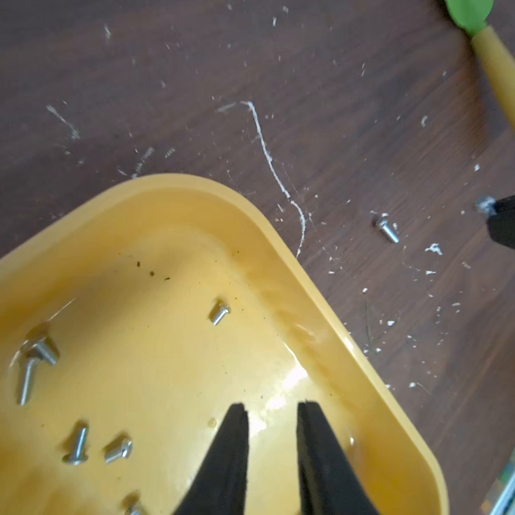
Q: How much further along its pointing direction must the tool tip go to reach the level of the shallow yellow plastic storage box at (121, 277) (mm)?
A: Approx. 82 millimetres.
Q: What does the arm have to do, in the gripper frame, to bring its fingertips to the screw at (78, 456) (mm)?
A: Left by 102 millimetres, down by 72 millimetres, forward by 30 millimetres.
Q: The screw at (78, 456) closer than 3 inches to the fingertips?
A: Nope.
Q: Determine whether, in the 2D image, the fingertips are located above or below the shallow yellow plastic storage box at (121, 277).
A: Below.
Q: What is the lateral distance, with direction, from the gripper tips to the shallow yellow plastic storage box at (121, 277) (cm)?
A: Left by 8.6 centimetres.
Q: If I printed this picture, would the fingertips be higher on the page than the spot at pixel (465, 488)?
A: Yep.
